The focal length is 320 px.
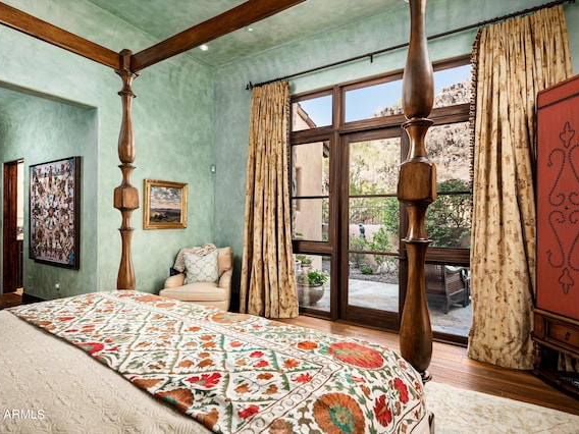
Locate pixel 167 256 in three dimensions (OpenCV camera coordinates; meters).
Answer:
(-1.58, 0.51, 4.25)

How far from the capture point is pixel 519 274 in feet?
8.37

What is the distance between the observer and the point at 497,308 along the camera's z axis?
8.63ft

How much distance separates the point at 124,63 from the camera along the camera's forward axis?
217 cm

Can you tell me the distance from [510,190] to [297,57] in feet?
9.30

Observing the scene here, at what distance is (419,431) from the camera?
0.97 m

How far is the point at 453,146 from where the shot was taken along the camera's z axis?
314 cm

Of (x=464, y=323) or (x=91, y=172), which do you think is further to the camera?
(x=91, y=172)

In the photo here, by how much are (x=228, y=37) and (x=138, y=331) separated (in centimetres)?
374

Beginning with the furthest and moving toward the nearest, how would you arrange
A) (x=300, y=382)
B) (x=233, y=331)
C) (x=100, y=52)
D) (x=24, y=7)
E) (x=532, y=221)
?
(x=24, y=7)
(x=532, y=221)
(x=100, y=52)
(x=233, y=331)
(x=300, y=382)

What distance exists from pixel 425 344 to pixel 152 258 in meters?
3.61

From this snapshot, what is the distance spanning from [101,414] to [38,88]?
3.53 meters

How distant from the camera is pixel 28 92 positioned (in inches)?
125

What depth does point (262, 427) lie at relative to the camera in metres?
0.68

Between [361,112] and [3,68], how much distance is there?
3424 mm

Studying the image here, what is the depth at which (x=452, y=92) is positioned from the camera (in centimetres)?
311

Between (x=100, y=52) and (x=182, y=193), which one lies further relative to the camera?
(x=182, y=193)

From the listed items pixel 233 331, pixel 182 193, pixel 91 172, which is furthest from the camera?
pixel 182 193

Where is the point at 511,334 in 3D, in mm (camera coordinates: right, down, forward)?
(1784, 945, 2552)

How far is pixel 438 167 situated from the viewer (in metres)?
3.24

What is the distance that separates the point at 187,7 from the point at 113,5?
77cm

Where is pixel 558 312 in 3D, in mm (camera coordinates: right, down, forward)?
(1904, 674, 2240)

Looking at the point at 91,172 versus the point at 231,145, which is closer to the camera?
the point at 91,172
